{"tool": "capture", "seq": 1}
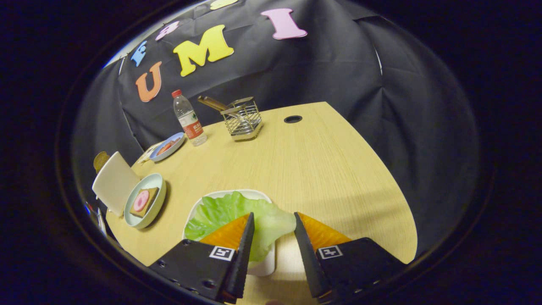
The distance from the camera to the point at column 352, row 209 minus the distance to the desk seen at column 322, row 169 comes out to -8.0 cm.
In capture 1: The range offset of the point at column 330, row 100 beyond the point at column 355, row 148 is 38.2 cm.
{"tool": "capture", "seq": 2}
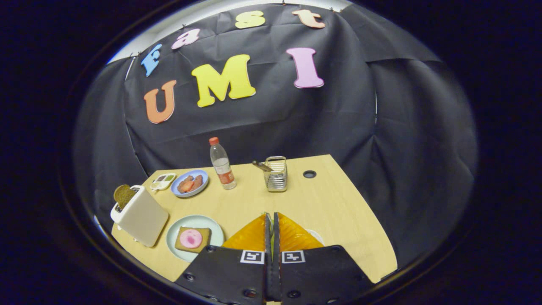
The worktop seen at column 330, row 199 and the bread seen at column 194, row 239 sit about 45.1 cm from each other.
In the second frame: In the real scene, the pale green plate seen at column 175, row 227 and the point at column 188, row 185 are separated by 26.1 cm, point to point.
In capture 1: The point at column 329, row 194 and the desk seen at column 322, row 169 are 5.9 cm apart.
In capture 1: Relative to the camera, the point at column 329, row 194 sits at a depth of 18.1 cm.
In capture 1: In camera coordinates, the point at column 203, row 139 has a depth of 45.1 cm.
